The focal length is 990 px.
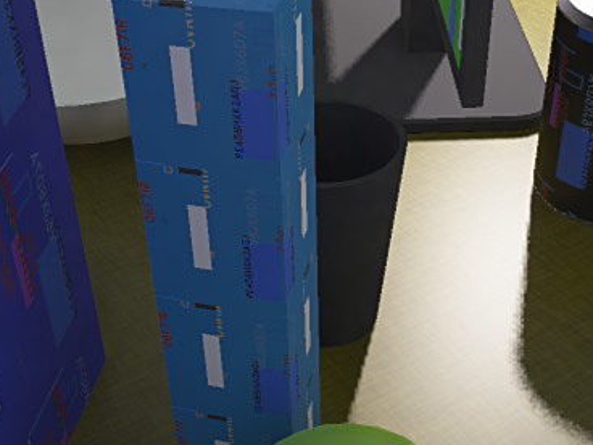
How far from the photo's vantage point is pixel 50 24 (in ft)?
2.132

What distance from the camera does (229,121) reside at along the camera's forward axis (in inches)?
10.45

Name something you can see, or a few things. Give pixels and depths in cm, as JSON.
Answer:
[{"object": "box", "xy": [228, 194], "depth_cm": 28.0}]

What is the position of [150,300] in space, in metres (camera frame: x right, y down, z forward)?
(-0.069, 0.037, 0.465)

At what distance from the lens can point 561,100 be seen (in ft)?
1.557

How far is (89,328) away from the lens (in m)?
0.410

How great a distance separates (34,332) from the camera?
0.354 metres

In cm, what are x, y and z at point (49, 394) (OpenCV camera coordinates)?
(-9.3, 6.4, 37.2)

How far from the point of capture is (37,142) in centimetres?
34.3

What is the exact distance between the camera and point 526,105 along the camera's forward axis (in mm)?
577

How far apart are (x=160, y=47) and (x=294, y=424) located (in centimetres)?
14.3

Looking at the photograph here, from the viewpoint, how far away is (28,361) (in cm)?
35.0
